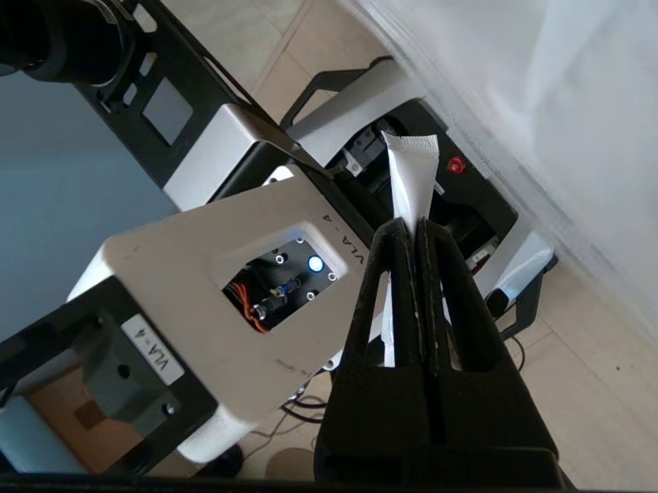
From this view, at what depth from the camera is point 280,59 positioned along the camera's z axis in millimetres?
1167

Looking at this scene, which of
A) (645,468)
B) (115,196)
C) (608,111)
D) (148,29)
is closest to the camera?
(608,111)

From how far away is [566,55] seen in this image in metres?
0.17

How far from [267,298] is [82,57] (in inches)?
12.11

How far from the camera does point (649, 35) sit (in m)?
0.16

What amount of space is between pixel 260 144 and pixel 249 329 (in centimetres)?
23.8

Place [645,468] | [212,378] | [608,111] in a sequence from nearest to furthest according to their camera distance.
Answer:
[608,111] < [212,378] < [645,468]

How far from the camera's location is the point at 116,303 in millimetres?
246

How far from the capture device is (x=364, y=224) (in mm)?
491

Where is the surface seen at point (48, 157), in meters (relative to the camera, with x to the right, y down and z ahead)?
(-0.535, -0.170, 0.902)

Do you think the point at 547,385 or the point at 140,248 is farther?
the point at 547,385

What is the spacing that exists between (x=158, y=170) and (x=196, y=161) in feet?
0.20

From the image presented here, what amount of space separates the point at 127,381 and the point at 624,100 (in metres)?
0.27

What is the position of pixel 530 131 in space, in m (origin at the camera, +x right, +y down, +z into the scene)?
(0.088, -0.051, 0.185)

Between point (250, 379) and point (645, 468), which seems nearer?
point (250, 379)

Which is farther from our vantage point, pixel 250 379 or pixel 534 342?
pixel 534 342

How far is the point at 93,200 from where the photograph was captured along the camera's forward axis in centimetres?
107.8

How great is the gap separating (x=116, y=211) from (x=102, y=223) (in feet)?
0.14

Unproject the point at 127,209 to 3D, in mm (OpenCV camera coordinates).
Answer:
(-513, -94, 1189)

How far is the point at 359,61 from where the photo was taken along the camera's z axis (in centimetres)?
104.4

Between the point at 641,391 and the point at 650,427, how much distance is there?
85 mm

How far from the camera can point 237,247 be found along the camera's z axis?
13.09 inches

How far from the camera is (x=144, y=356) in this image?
240 mm
